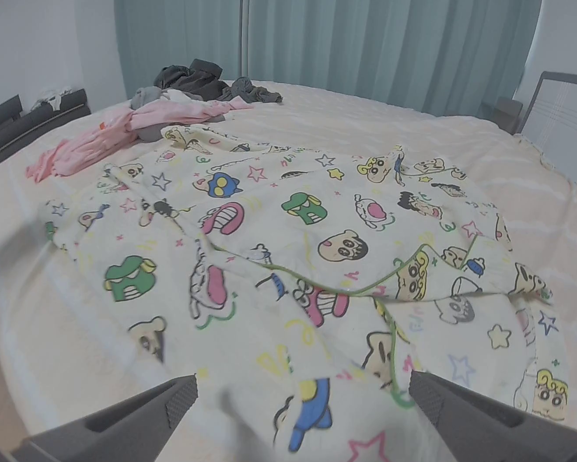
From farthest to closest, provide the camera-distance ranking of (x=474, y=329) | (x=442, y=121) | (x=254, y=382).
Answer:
1. (x=442, y=121)
2. (x=474, y=329)
3. (x=254, y=382)

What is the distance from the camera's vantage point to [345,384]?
92 millimetres

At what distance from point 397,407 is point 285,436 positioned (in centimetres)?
5.5

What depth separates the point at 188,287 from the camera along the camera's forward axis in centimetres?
15.4

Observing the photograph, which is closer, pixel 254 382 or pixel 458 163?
pixel 254 382

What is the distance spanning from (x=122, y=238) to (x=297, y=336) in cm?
18.5

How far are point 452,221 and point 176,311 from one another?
0.29 metres

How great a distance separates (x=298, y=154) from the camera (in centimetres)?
33.7

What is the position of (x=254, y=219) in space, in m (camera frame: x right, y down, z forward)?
(-0.033, -0.011, 0.222)

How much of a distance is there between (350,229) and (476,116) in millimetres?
1591

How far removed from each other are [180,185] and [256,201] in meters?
0.11

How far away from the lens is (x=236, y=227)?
211 millimetres

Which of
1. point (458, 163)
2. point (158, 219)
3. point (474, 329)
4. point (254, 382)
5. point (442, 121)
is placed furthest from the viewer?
point (442, 121)

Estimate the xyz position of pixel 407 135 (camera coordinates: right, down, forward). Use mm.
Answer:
(280, -236, 490)

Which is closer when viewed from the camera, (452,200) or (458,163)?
(452,200)

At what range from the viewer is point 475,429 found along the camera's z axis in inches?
1.41

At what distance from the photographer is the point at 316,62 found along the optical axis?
1.28 meters

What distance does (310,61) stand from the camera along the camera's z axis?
129.0 cm

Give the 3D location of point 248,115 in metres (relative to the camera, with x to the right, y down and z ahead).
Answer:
(-0.107, -0.308, 0.575)

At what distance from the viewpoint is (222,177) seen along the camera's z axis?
0.932ft

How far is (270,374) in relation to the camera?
4.11 inches

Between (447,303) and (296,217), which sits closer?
(447,303)

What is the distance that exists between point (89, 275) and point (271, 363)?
0.579ft
